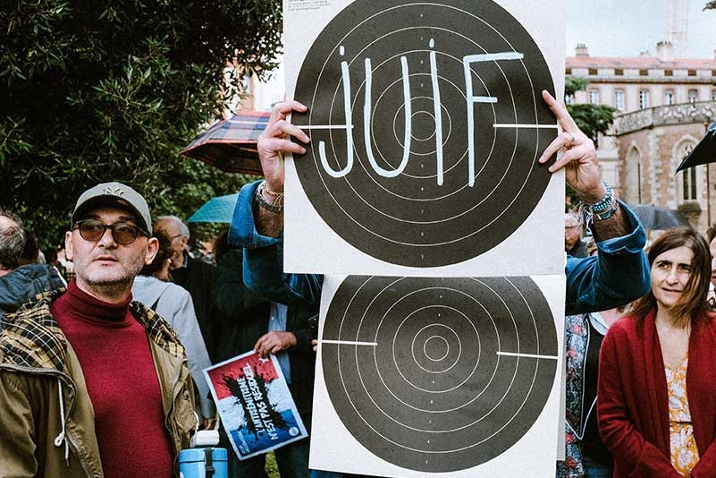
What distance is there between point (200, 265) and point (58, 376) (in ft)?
11.5

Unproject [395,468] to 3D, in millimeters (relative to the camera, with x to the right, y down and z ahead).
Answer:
(100, 605, 2384)

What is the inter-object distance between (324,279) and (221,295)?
282 cm

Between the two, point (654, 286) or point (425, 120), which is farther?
point (654, 286)

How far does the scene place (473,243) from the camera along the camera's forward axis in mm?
2297

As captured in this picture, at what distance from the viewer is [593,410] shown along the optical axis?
13.9ft

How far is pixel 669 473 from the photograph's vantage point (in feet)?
11.7

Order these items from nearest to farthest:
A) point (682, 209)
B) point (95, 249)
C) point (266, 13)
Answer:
point (95, 249)
point (266, 13)
point (682, 209)

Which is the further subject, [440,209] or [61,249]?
[61,249]

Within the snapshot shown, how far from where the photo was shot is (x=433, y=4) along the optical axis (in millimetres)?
2284

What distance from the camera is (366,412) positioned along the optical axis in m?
2.45

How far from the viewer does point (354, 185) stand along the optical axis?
2.37 m

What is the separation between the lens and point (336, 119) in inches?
93.4

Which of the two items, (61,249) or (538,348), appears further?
(61,249)

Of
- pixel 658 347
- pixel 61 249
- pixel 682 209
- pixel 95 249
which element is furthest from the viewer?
pixel 682 209

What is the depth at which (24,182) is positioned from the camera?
6030 mm

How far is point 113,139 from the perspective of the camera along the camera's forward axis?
6.00 metres

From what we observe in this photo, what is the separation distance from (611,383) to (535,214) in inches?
70.5

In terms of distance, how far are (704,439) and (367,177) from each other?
83.5 inches

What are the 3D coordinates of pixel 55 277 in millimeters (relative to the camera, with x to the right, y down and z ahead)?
(-1249, 161, 3831)

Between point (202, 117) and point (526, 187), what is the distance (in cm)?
521

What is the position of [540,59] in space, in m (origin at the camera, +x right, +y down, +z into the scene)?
(0.45, -0.44, 2.21)

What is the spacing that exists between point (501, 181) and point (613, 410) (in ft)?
6.08
